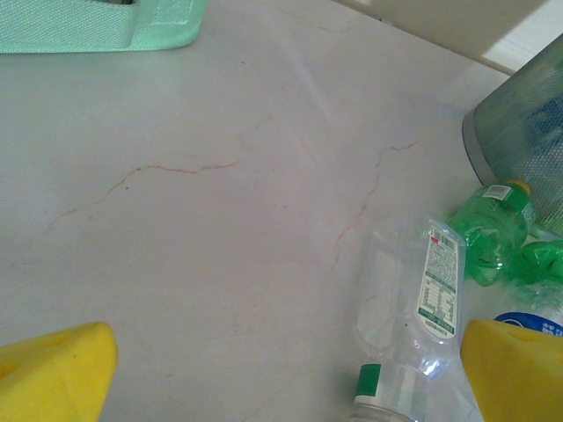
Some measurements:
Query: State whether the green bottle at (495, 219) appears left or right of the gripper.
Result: I'd say right.
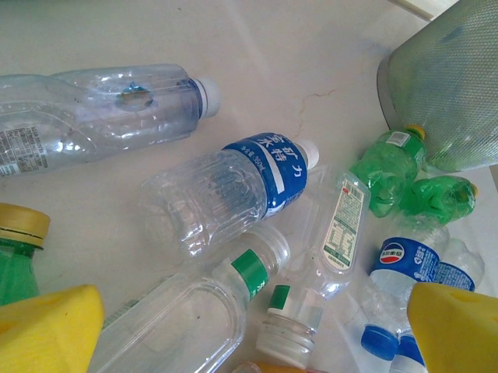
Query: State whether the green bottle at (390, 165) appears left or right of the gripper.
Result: I'd say right.
